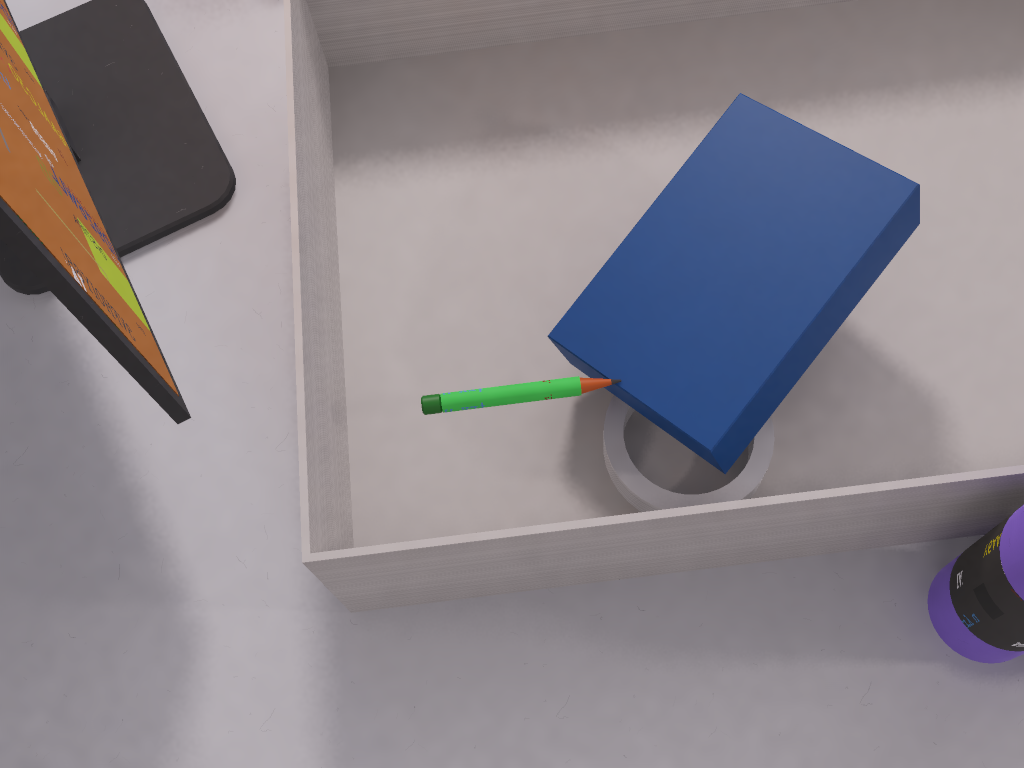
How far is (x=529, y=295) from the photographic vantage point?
70.0 cm

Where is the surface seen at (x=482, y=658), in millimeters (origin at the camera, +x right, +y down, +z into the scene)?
(-17, 156, 613)

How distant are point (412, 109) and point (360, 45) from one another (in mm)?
59

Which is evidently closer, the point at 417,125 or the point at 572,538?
the point at 572,538

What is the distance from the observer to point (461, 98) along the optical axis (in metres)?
0.77

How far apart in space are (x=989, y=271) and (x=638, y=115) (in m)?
0.25

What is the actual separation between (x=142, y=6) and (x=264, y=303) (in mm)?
273

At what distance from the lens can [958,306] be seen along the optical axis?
26.70 inches

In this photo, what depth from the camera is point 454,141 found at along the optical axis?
0.75m

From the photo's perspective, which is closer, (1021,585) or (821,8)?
(1021,585)

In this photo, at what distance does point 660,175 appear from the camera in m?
0.73

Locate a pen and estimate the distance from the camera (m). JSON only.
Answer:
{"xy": [511, 394], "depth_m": 0.587}

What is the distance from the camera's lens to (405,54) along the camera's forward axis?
778 millimetres

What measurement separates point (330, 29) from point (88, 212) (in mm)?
243

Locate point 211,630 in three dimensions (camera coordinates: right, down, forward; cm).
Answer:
(-17.5, 14.4, 62.8)

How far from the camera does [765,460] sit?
0.62 metres

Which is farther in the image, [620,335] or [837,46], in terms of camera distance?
[837,46]

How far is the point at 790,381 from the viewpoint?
0.60 metres
